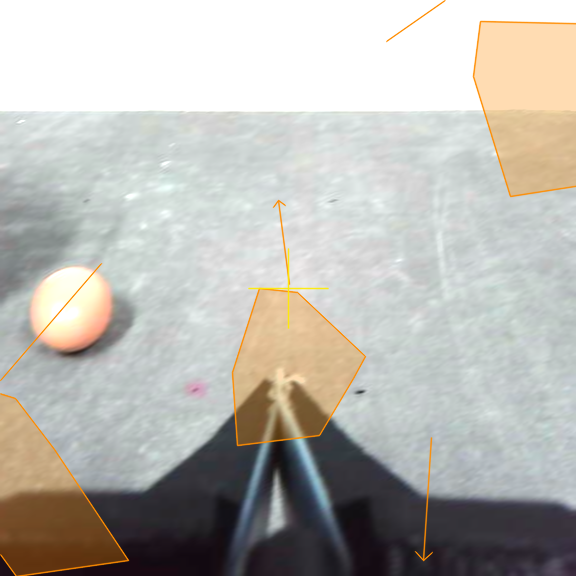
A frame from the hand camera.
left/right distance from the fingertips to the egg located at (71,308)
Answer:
left: 11.8 cm
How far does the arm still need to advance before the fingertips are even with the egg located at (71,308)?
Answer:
16.1 cm
